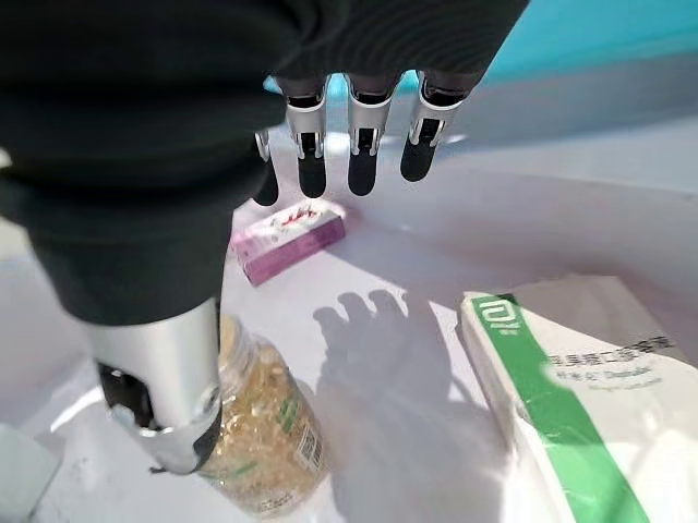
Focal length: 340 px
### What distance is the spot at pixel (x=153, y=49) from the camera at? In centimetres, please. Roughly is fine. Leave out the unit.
4

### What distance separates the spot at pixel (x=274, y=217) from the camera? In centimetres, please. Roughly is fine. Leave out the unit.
36

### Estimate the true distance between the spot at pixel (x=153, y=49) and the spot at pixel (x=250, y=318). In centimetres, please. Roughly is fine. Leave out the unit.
24

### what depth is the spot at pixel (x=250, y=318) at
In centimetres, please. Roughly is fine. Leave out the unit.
27

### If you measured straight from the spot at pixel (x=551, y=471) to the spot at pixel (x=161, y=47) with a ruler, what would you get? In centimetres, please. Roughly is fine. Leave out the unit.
16

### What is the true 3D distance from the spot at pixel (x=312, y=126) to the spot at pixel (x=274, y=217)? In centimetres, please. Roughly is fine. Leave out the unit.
23

